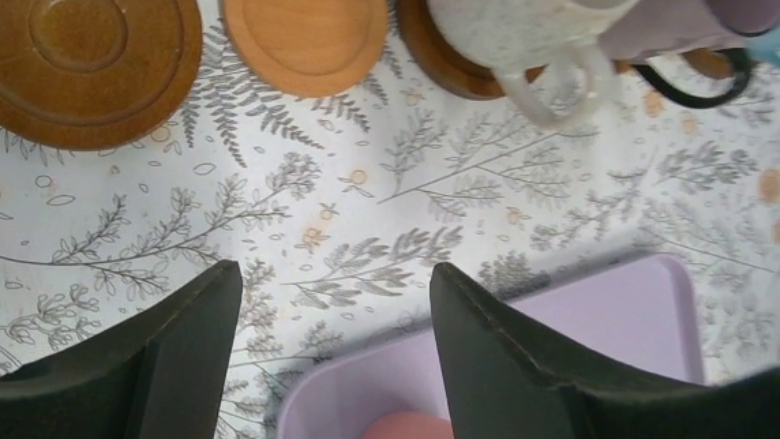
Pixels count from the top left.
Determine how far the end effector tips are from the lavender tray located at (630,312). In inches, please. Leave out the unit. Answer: 11.8
